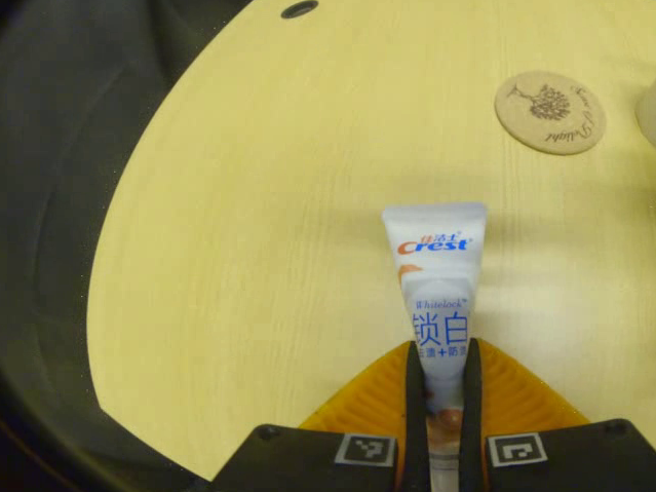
Input: How much distance lies between the toothpaste at (434, 282) and the pale wooden worktop at (270, 169), point to point?
A: 17 centimeters B: 29 centimeters
Output: A: 17 centimeters
Input: Distance of the round coaster at (549, 112) from the lens?
A: 12 centimeters B: 39 centimeters C: 17 centimeters D: 26 centimeters
Output: C: 17 centimeters
Input: Order the toothpaste at (434, 282) and the point at (595, 61) by distance to the camera: which is closest?
A: the point at (595, 61) B: the toothpaste at (434, 282)
Output: B: the toothpaste at (434, 282)
Input: whether the point at (610, 211) is farther from the viewer than the pale wooden worktop at (270, 169)
A: Yes B: No
Output: B: No
